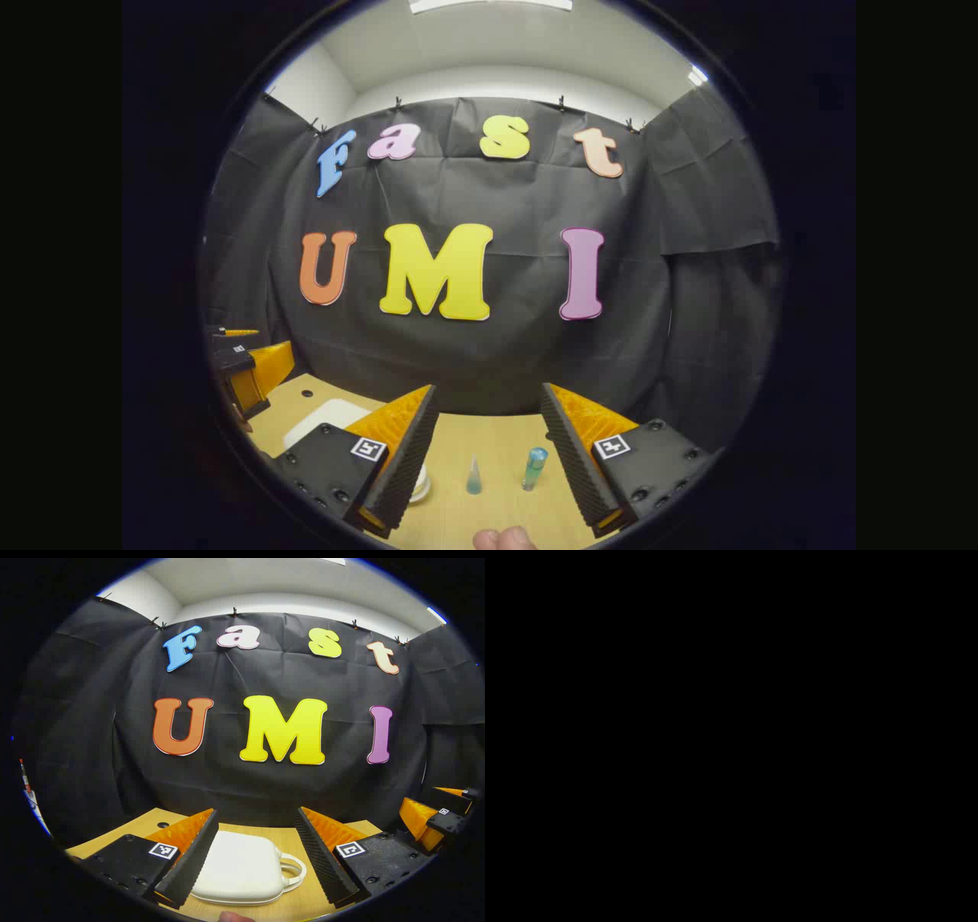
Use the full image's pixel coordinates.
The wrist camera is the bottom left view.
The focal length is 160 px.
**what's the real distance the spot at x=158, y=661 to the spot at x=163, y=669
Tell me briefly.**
Close to 8.3 cm.

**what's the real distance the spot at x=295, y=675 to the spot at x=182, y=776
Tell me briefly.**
Close to 67.7 cm.

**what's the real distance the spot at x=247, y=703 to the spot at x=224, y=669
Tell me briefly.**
Close to 22.1 cm.

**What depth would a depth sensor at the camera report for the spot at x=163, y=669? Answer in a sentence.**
The depth is 68.1 cm.

